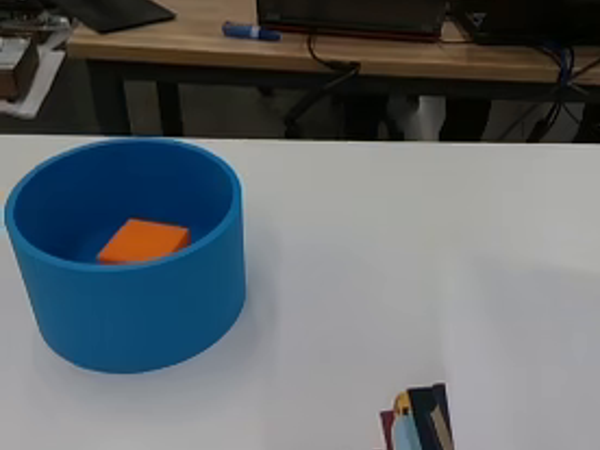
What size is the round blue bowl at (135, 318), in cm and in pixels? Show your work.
True size ≈ 19.0 cm
Edge pixels: (114, 142), (146, 368)
Size in the image = √((146 - 114)² + (368 - 142)²) = 228 px
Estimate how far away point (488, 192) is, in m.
0.71
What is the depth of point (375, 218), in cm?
65.8
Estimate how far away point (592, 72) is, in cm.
128.7
